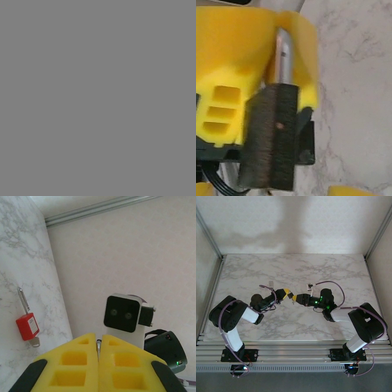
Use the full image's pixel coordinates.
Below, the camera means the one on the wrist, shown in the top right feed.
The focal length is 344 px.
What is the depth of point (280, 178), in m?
0.086
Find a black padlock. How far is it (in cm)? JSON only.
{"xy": [270, 136], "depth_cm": 9.0}
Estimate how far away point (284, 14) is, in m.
0.113
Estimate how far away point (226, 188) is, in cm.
20.4
